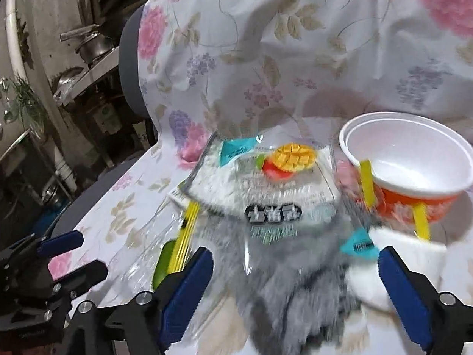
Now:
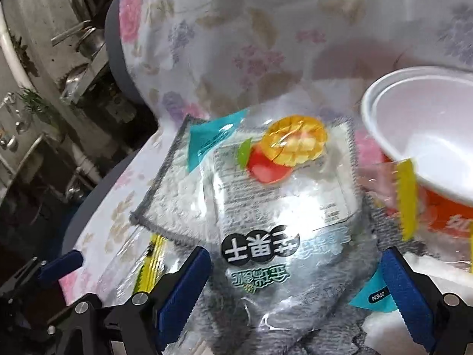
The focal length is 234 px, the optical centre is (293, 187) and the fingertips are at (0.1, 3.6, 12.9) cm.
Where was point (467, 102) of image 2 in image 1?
[416, 136]
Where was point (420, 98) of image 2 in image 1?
[381, 132]
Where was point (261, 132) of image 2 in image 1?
[271, 150]
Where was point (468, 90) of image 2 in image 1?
[417, 127]
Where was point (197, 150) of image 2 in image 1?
[226, 156]
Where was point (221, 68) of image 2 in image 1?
[232, 97]
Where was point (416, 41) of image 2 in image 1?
[380, 93]
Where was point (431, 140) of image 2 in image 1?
[389, 164]
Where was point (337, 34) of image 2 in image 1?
[325, 84]
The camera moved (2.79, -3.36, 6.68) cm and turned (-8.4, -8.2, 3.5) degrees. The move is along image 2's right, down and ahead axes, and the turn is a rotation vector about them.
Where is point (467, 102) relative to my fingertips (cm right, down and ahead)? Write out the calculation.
Same point in image 1: (416, 136)
Lens distortion: too large to triangulate
Depth by eye: about 14.8 cm
Right of the camera: about 14.7 cm
Down from the camera: about -7.3 cm
Offset = (right, down, depth) - fingertips = (14.7, -7.3, 14.8) - (0.1, 3.6, 12.9) = (14.6, -10.9, 1.9) cm
Between the fingers? no
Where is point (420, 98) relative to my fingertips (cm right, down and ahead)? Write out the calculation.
Same point in image 1: (381, 132)
Lens distortion: too large to triangulate
Depth by eye: about 16.5 cm
Right of the camera: about 10.6 cm
Down from the camera: about -7.5 cm
Offset = (right, down, depth) - fingertips = (10.6, -7.5, 16.5) - (0.1, 3.6, 12.9) = (10.5, -11.1, 3.6) cm
Between the fingers? no
